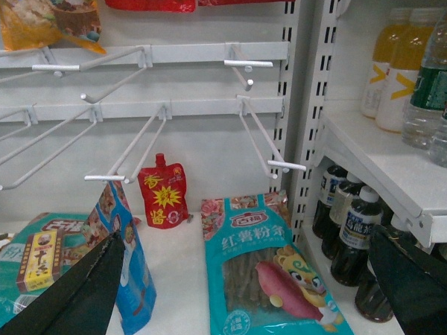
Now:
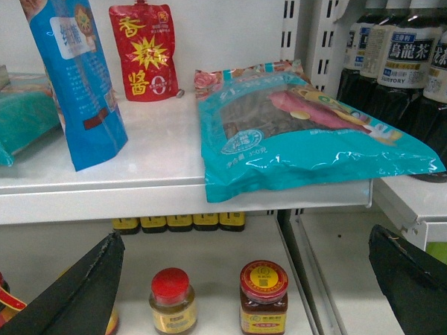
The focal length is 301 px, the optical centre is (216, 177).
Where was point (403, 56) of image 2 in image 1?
[355, 229]
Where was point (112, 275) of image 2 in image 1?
on the gripper
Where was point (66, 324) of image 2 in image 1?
on the gripper
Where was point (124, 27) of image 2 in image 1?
[148, 182]
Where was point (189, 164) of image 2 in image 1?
[201, 334]
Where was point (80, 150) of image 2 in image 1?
[130, 328]
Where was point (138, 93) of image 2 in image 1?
[158, 223]
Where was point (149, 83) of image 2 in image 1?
[166, 216]
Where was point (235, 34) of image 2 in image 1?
[234, 173]
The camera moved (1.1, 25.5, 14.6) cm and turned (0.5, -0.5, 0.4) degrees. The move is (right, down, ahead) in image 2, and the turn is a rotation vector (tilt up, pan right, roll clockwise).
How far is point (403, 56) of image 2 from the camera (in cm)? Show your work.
In image 1: (355, 229)
Lens distortion: small
With the camera's turn undone = (355, 229) rotated by (-0.5, 0.5, -0.4) degrees = (359, 231)
Parallax in y = 231 - 56 = 175 px
Pixels from centre = 231 - 177 = 54 px
Depth = (focal length * move down - pixels from centre * move ahead) / parallax = (301 * 25.5 - 54 * 14.6) / 175 = (7675.5 - 788.4) / 175 = 6887.1 / 175 = 39.4 cm
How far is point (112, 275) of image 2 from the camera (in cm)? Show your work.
In image 1: it moves with the camera, so can't triangulate
Depth ~ 9.0 cm
